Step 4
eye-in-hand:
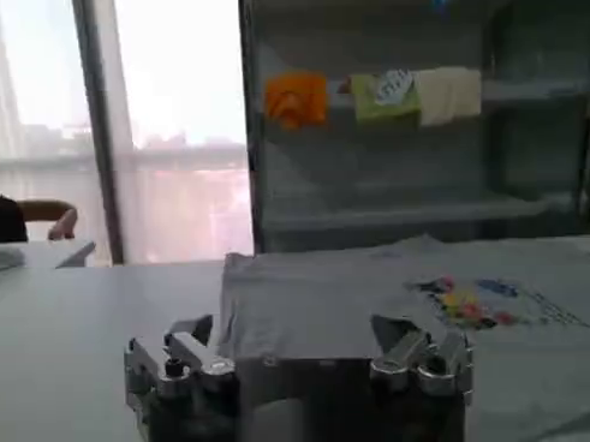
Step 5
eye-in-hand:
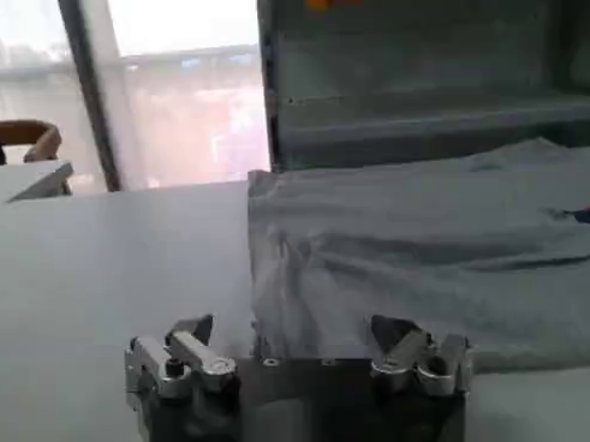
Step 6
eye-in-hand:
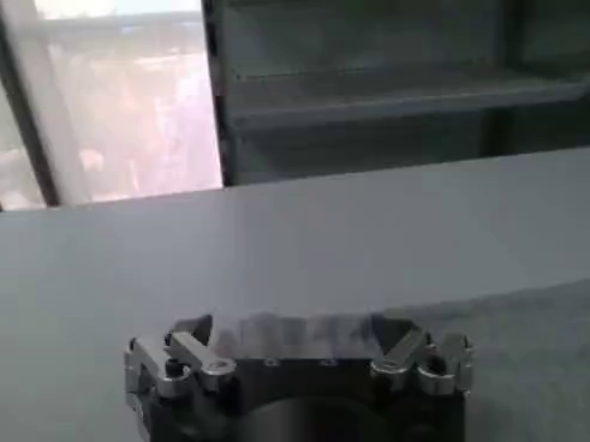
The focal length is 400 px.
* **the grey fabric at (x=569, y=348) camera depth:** 0.21 m.
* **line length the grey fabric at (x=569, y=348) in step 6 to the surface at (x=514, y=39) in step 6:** 1.34 m.
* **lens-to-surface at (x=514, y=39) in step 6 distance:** 1.27 m.
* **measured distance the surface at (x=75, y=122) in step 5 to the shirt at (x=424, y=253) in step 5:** 1.68 m.
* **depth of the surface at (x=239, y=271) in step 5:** 0.30 m.
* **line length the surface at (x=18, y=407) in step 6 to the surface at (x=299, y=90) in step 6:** 1.01 m.
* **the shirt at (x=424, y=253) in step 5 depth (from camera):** 0.31 m.
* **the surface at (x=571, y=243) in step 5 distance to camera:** 0.31 m.
